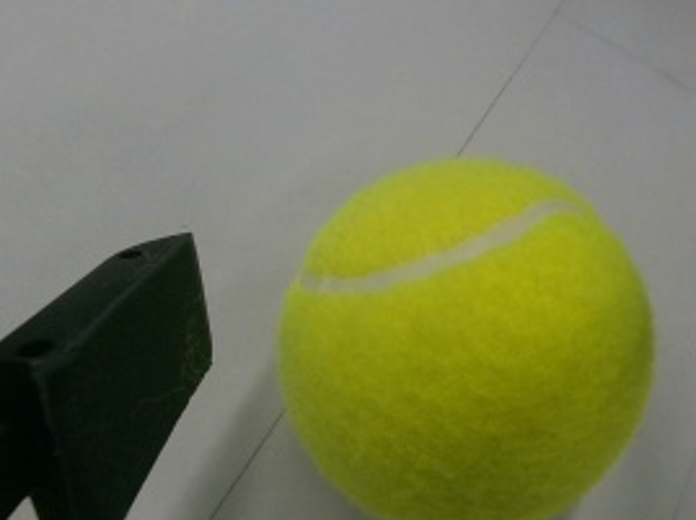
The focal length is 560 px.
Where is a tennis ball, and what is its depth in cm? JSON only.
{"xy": [467, 347], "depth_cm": 7.3}
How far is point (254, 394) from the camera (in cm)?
12.7
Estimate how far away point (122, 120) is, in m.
0.145
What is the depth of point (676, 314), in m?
0.152
